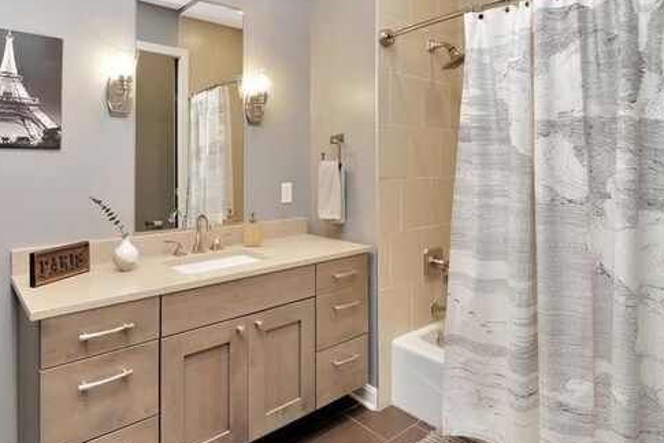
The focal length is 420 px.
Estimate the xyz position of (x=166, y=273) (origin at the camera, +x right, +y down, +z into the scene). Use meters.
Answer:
(-0.67, 0.21, 1.66)

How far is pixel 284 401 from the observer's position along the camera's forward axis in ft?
6.23

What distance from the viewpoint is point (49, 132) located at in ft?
5.36

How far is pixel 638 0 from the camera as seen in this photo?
147cm

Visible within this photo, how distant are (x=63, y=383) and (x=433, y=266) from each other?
78.1 inches

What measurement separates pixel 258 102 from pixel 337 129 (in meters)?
0.49

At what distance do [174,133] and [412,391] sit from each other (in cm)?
181

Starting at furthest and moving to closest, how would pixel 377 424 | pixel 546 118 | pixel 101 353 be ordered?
1. pixel 377 424
2. pixel 546 118
3. pixel 101 353

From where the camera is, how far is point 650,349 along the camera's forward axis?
1544mm

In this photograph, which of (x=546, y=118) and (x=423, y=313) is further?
(x=423, y=313)

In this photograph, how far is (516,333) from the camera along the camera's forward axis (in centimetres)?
173

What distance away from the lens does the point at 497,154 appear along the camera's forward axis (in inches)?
71.8

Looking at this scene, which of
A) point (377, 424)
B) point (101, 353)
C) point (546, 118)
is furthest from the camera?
point (377, 424)

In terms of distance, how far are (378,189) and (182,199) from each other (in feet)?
3.36

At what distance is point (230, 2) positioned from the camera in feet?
7.15

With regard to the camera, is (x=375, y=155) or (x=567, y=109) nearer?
(x=567, y=109)

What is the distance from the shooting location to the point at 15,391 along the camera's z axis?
165 centimetres

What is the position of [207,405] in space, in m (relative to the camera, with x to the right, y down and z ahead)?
(-0.49, 0.71, 1.63)

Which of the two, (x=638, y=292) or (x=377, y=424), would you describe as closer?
(x=638, y=292)

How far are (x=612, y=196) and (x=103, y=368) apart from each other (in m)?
1.83

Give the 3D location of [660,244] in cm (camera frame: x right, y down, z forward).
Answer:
(108, 7, 150)

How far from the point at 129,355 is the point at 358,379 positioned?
122cm

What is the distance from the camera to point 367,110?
2263 millimetres
